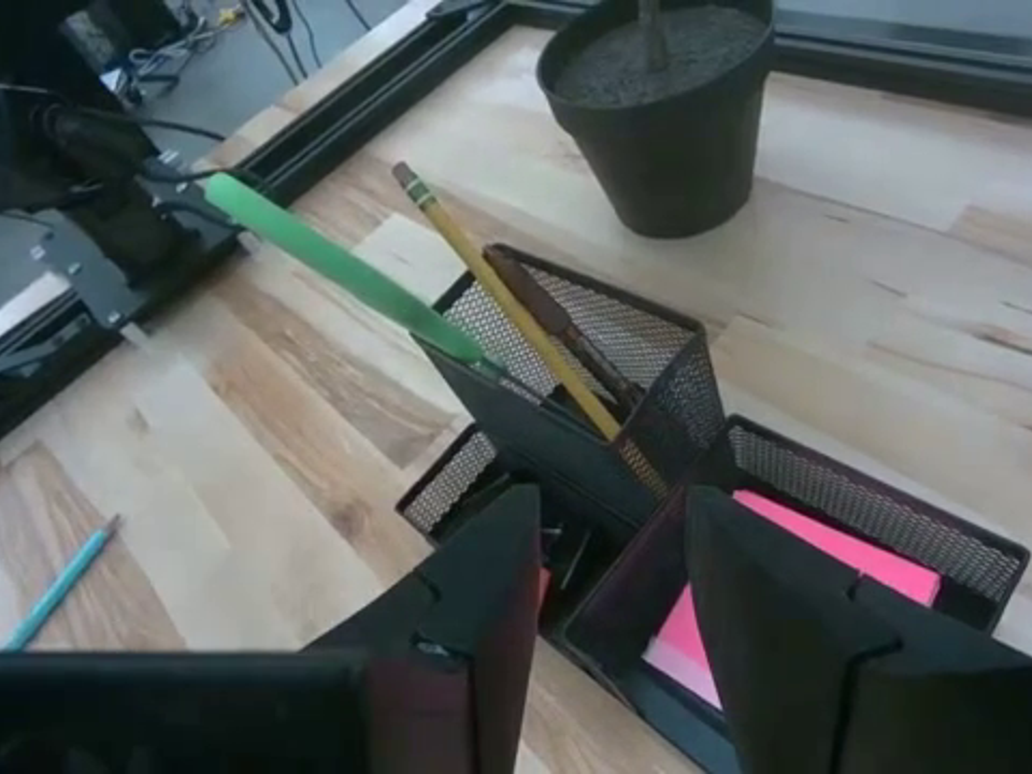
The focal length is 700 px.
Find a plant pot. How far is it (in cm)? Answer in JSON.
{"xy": [667, 147], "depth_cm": 33.9}
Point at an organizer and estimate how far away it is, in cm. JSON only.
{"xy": [624, 471], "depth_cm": 23.4}
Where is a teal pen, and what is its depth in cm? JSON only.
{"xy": [89, 551], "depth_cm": 39.0}
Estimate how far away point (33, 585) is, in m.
0.39
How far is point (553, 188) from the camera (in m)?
0.47
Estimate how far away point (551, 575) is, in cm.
28.5
